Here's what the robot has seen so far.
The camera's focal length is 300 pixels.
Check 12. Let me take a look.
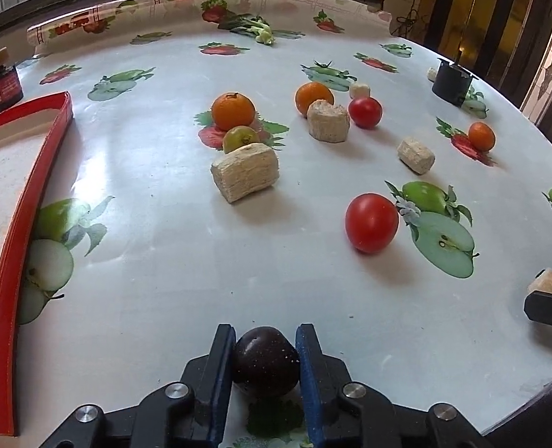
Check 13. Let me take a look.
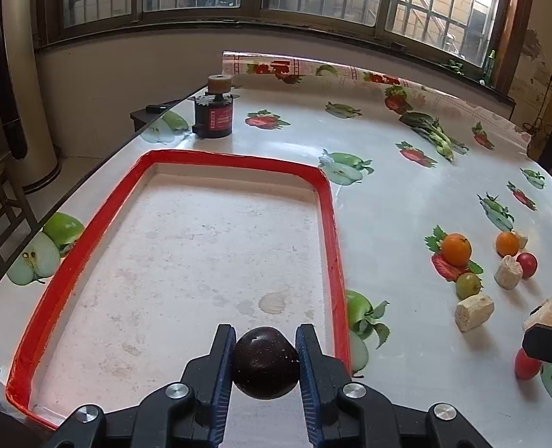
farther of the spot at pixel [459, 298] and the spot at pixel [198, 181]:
The spot at pixel [198, 181].
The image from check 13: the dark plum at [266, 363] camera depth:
0.101 m.
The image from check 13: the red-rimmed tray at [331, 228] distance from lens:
0.266 m.
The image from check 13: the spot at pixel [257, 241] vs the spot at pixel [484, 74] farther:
The spot at pixel [484, 74].
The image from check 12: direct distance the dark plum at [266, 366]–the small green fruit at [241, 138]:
0.146 m.
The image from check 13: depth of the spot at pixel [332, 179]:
0.380 m.
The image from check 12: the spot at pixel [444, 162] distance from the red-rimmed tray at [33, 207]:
0.344 m.
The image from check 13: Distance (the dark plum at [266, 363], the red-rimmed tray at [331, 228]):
0.180 m.
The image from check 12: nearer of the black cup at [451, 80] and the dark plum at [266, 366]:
The dark plum.
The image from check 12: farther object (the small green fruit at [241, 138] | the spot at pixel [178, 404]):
The small green fruit at [241, 138].
